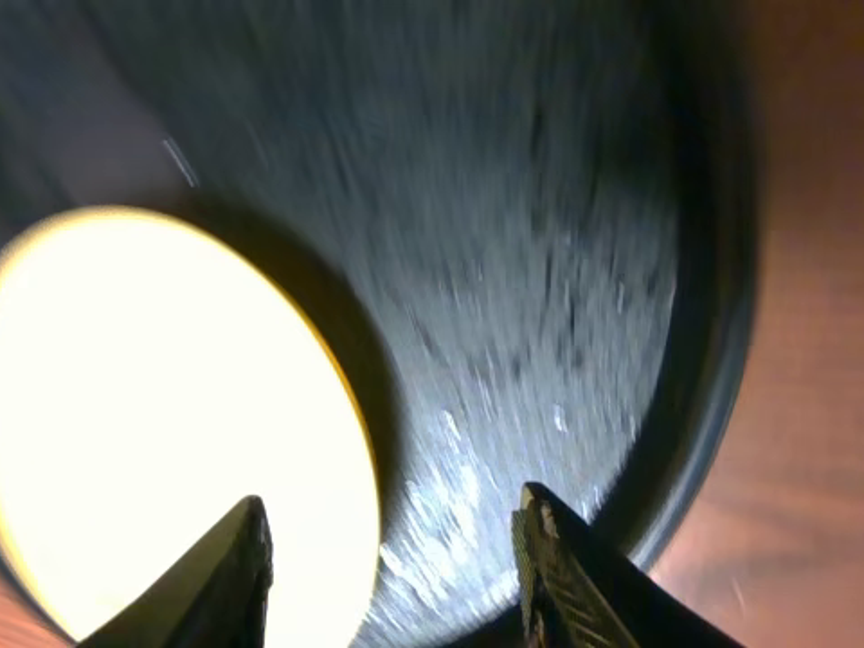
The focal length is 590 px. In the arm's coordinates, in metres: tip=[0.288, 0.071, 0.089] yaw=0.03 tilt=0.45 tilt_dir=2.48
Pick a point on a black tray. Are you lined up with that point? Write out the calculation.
Black tray: at (465, 162)
Going straight down, the gripper lands at: (484, 392)
Offset right in the image ≈ -0.008 m
Offset up in the image ≈ 0.069 m
Image right, in the arm's axes = (cos(yaw), sin(yaw)) = (cos(0.03), sin(0.03)) = (1.000, 0.030)
Image up, in the arm's axes = (-sin(yaw), cos(yaw)) = (-0.030, 1.000)
Move = offset right · image right + offset up · image up = -0.008 · (1.000, 0.030) + 0.069 · (-0.030, 1.000) = (-0.010, 0.069) m
New position = tip + move = (0.288, 0.071) + (-0.010, 0.069) = (0.278, 0.140) m
Distance to move = √((-0.010)² + 0.069²) = 0.070 m
Lined up (within 0.02 m)? 0.070 ≥ 0.02, so no
